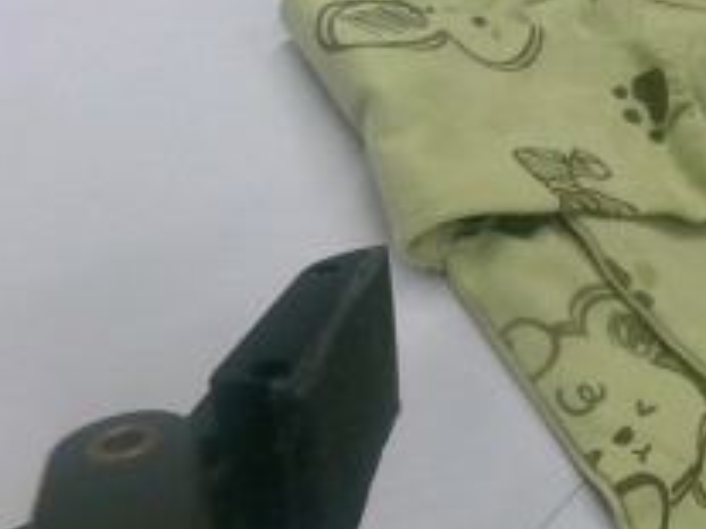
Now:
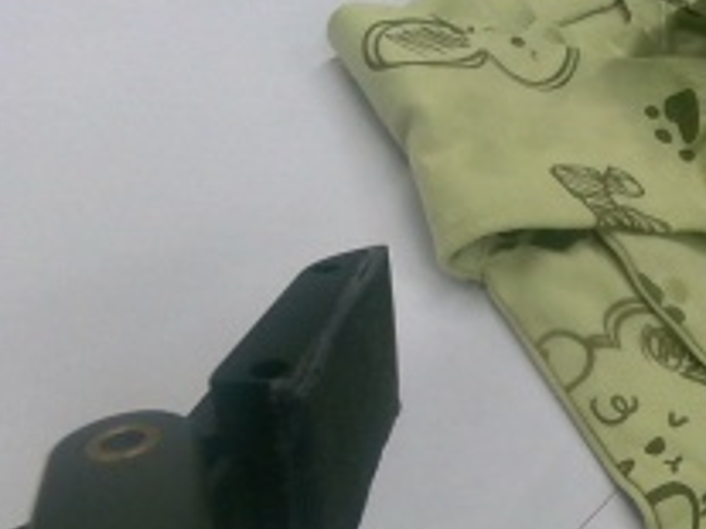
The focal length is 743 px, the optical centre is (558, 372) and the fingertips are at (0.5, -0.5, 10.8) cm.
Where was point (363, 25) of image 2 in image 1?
[316, 5]
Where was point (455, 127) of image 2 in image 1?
[413, 111]
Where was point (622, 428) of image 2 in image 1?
[589, 418]
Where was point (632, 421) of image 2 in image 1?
[599, 410]
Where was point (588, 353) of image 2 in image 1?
[553, 341]
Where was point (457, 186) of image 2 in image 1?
[415, 172]
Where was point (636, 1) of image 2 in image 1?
out of view
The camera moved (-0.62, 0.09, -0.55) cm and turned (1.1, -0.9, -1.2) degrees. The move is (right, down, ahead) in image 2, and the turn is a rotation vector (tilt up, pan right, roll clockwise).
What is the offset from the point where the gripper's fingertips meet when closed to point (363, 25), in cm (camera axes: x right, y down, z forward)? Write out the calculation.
Same point in image 1: (316, 5)
Lens distortion: small
With the camera's turn undone = (316, 5) rotated by (-1.1, 0.9, 1.2) degrees = (338, 20)
Disparity in x = 338 − 363 = -25 px
Pixels from centre = 338 − 558 = -220 px
Depth = (focal length × move right − pixels from centre × move ahead) ÷ disparity = (743 × (-0.62) − (-220) × (-0.55)) ÷ (-25) = (-460.66 − 121) ÷ (-25) = -581.66 ÷ (-25) = 23.3 cm
Right of the camera = (x − centre x) × depth ÷ focal length = (363 − 558) × 23.3 ÷ 743 = -6.1 cm
Down from the camera = (y − centre y) × depth ÷ focal length = (25 − 372) × 23.3 ÷ 743 = -10.9 cm
Offset = (right, down, depth) − fingertips = (-6.1, -10.9, 23.3) − (0.5, -0.5, 10.8) = (-6.6, -10.4, 12.5) cm
Would closing now pinch that exact spot? no
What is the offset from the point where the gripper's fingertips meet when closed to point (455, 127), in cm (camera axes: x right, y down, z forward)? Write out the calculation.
Same point in image 1: (413, 111)
Lens distortion: small
With the camera's turn undone = (413, 111) rotated by (-1.1, 0.9, 1.2) degrees = (431, 125)
Disparity in x = 431 − 455 = -24 px
Pixels from centre = 431 − 558 = -127 px
Depth = (focal length × move right − pixels from centre × move ahead) ÷ disparity = (743 × (-0.62) − (-127) × (-0.55)) ÷ (-24) = (-460.66 − 69.85) ÷ (-24) = -530.51 ÷ (-24) = 22.1 cm
Right of the camera = (x − centre x) × depth ÷ focal length = (455 − 558) × 22.1 ÷ 743 = -3.1 cm
Down from the camera = (y − centre y) × depth ÷ focal length = (127 − 372) × 22.1 ÷ 743 = -7.3 cm
Offset = (right, down, depth) − fingertips = (-3.1, -7.3, 22.1) − (0.5, -0.5, 10.8) = (-3.6, -6.8, 11.3) cm
Would closing now pinch that exact spot? no
